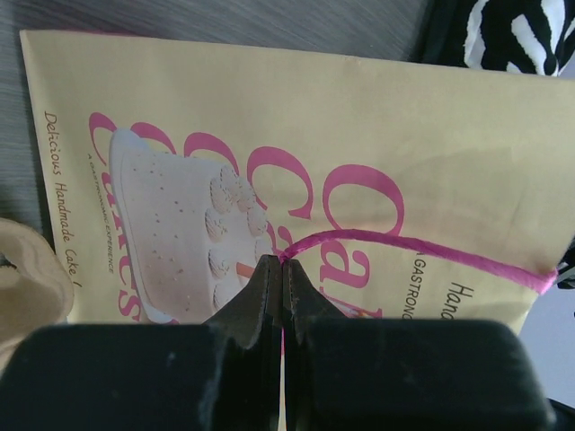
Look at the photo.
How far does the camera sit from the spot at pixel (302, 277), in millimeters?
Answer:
The spot at pixel (302, 277) sits about 112 mm away.
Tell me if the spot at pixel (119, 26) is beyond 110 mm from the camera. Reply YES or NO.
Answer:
YES
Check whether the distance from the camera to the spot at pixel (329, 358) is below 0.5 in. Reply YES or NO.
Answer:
NO
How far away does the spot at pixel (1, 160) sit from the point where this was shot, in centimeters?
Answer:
That's 21.6 cm.
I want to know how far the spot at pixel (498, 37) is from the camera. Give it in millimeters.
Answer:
Roughly 513 mm from the viewpoint.
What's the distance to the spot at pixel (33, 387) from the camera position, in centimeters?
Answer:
Its depth is about 3.0 cm.
